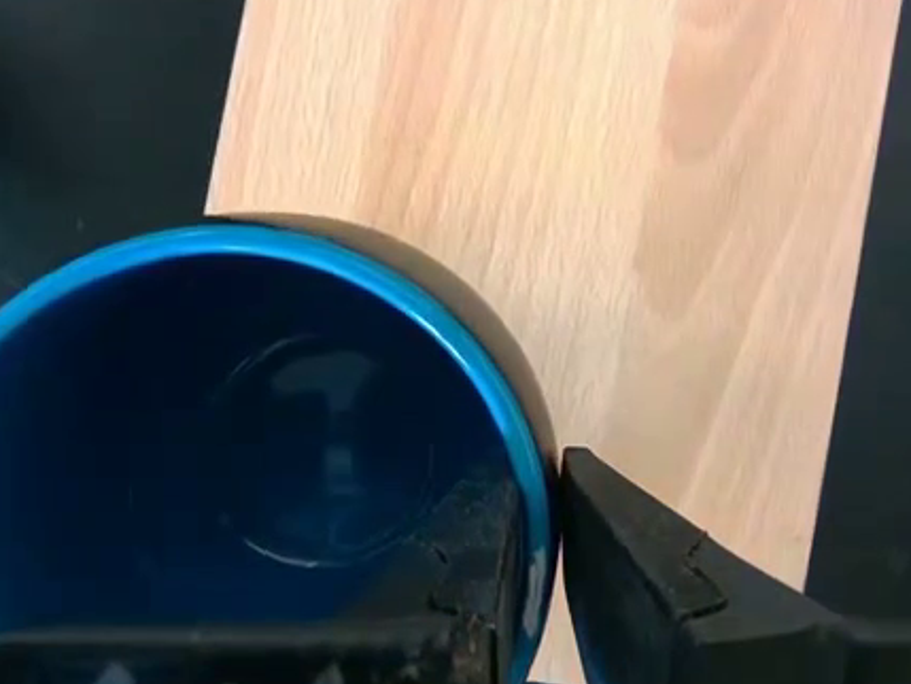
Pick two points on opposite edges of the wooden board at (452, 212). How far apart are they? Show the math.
Actual size ≈ 18.8 cm
Endpoints: (213, 173), (854, 279)
Apparent size = √((854 - 213)² + (279 - 173)²) = 650 px
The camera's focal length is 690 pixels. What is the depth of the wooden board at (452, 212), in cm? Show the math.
Distance = focal length × actual size / apparent size = 690 × 18.8 / 650 = 20.0 cm
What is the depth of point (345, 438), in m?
0.15
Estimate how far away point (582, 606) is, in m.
0.08
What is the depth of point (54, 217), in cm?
22.9
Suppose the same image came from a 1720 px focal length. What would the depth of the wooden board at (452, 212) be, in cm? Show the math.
Distance = focal length × actual size / apparent size = 1720 × 18.8 / 650 = 49.7 cm
